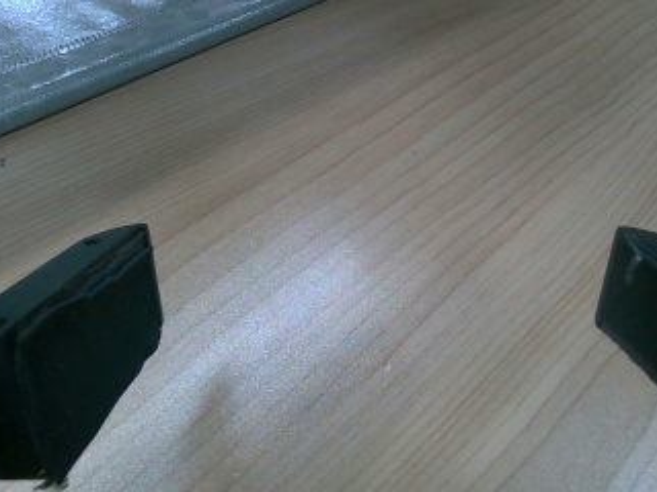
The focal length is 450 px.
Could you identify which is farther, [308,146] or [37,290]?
[308,146]

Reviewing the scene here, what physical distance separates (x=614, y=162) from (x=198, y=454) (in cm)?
19.0

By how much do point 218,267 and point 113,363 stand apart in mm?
72

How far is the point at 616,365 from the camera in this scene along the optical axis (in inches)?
5.42

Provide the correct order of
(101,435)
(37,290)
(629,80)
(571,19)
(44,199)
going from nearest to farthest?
(37,290)
(101,435)
(44,199)
(629,80)
(571,19)

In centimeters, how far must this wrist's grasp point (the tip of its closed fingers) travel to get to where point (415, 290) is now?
4.1

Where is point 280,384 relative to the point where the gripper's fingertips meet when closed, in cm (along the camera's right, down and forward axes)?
(-3.0, 3.8, 1.9)

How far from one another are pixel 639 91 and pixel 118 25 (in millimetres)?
242

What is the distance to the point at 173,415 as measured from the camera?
12.5 cm

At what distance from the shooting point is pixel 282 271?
148 millimetres

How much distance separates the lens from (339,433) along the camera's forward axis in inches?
4.90

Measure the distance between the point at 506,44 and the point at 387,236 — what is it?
13.1 cm

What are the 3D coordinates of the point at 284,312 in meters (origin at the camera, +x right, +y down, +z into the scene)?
(-0.014, 0.021, 0.141)

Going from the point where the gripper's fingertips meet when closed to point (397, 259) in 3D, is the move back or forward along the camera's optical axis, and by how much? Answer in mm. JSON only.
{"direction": "forward", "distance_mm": 42}

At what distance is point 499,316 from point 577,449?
4.4 cm

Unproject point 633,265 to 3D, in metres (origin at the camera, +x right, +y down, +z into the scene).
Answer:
(0.053, 0.003, 0.075)

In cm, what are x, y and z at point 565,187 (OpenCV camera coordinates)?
(9.5, -2.3, 17.2)

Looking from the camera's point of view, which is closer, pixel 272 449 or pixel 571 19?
pixel 272 449

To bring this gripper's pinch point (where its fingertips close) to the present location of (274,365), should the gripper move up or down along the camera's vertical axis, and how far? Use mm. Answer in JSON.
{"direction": "down", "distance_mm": 34}

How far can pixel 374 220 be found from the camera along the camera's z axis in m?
0.160

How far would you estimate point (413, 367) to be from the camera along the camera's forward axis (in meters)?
0.135

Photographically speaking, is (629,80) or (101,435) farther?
(629,80)

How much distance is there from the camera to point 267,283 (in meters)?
0.146

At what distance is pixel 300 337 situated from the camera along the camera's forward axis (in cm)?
13.7

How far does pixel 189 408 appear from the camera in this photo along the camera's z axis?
12.6 centimetres

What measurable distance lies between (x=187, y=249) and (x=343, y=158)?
0.220ft

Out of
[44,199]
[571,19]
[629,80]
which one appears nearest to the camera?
[44,199]
